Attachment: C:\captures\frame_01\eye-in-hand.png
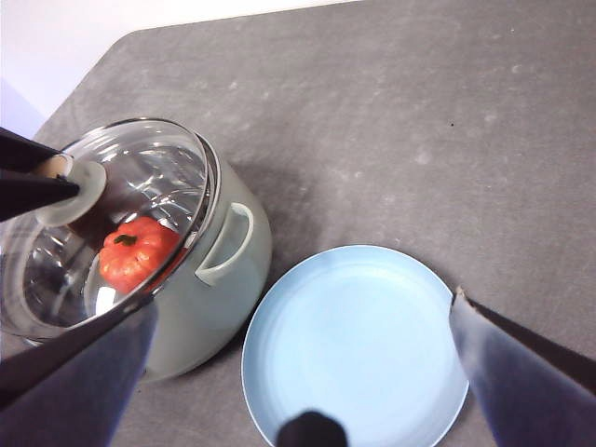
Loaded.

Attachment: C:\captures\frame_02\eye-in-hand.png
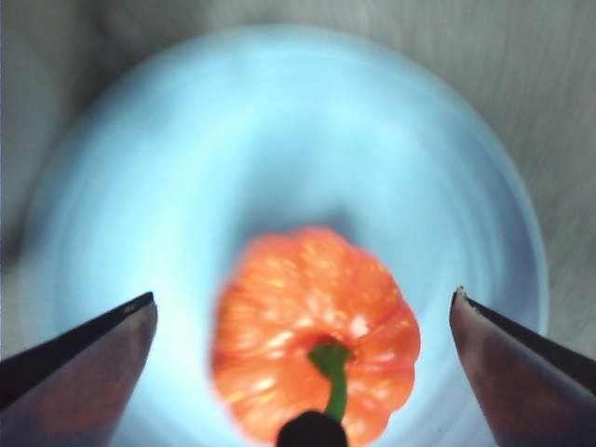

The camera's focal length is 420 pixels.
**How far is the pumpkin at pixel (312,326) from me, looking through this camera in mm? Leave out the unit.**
134

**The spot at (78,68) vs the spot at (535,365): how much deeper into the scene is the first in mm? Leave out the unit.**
67

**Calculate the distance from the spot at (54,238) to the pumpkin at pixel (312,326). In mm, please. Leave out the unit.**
110

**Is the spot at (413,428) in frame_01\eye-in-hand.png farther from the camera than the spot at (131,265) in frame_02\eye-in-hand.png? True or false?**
true

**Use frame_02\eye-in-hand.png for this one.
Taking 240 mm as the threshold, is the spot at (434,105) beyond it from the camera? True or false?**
false

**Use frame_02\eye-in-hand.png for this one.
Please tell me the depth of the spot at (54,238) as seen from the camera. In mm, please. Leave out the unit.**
167

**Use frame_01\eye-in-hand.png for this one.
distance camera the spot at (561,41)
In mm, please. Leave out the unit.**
502

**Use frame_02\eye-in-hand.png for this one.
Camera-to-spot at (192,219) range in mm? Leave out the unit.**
192

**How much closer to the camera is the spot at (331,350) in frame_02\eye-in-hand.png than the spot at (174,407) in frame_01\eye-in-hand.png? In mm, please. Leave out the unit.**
281

